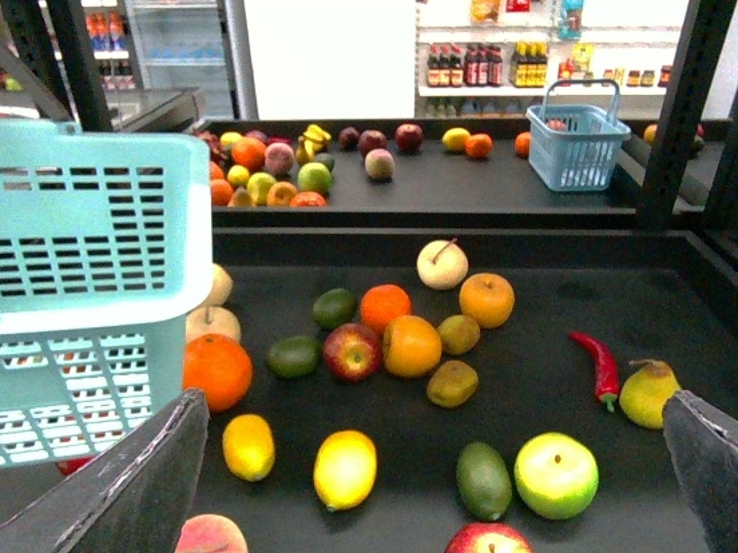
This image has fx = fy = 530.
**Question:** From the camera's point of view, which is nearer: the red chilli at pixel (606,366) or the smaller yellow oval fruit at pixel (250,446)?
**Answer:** smaller yellow oval fruit

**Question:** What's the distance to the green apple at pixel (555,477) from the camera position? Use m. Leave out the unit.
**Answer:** 0.526

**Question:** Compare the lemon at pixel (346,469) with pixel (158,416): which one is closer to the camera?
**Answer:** pixel (158,416)

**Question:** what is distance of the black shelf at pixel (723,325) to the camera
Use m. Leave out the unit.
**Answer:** 0.837

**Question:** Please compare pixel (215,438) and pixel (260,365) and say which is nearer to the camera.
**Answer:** pixel (215,438)

